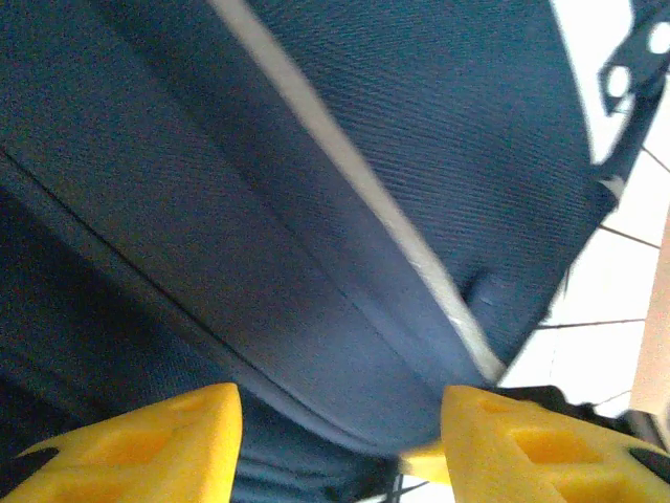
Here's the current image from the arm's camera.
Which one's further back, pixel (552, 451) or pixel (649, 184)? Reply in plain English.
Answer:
Seen from the camera, of pixel (552, 451) and pixel (649, 184) the further one is pixel (649, 184).
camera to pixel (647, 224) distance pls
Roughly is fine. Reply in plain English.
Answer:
Measured from the camera, pixel (647, 224) is 51 cm away.
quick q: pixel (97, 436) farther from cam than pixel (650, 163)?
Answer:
Nope
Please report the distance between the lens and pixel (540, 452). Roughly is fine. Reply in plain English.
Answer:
The estimated depth of pixel (540, 452) from the camera is 7 cm.
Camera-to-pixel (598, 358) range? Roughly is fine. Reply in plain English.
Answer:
Seen from the camera, pixel (598, 358) lies at a depth of 46 cm.
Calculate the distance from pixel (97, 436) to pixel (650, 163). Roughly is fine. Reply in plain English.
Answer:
The distance separating pixel (97, 436) and pixel (650, 163) is roughly 60 cm.
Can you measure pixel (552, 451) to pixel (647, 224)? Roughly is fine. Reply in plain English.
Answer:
The direct distance between pixel (552, 451) and pixel (647, 224) works out to 57 cm.
